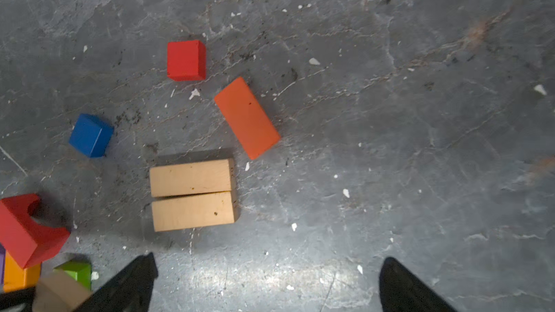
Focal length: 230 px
Prompt: To narrow the gap between the blue cube at (90, 135) and the red cube at (186, 59) by nudging only the red cube at (186, 59), which side of the red cube at (186, 59) do you touch, right or left, in the camera's view?
Response: right

Prompt: Which way should I push the orange-red bar at (247, 117) to get it closer to the red arch block at (25, 232): left or right, from the camera's view?
Response: left

Prompt: Which piece, left or right, would the red cube at (186, 59) land in if the picture were sliced top to bottom at a point between the blue cube at (90, 135) and the red cube at (186, 59)?
Response: right

Prompt: Scanning the photo from top to bottom, do you reach the red arch block at (25, 232) before the red cube at (186, 59)?
Response: no

Prompt: After swapping the positions of the red arch block at (25, 232) and the orange-red bar at (247, 117) in an editor, which side of the red arch block at (25, 232) is the orange-red bar at (247, 117) on, right or left?
Response: left

Prompt: If each object's y is its pixel distance from the top edge of the image, which is farther from zero, the red arch block at (25, 232) or the red cube at (186, 59)?
Response: the red arch block

